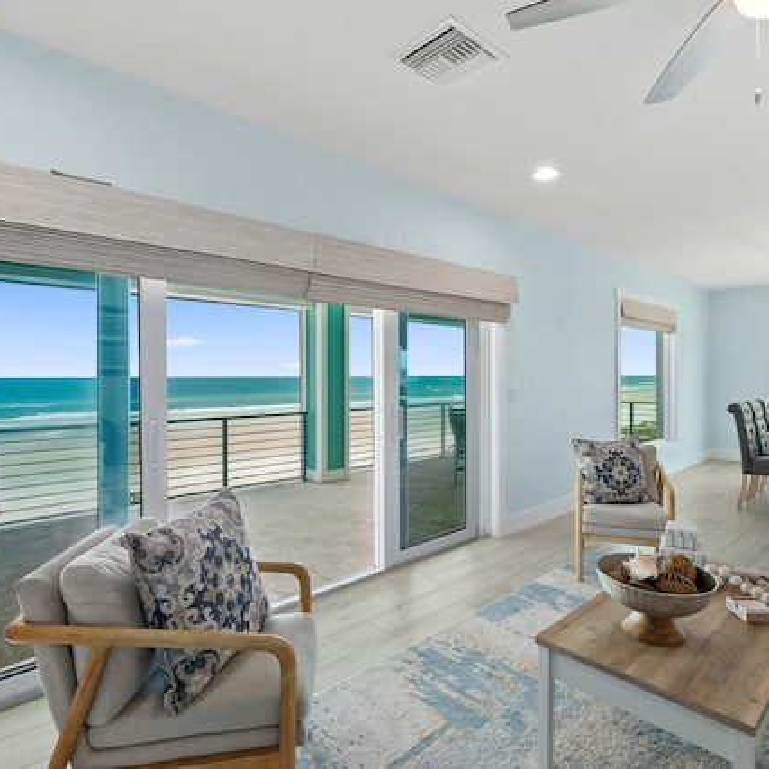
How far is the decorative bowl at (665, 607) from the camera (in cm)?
157.9
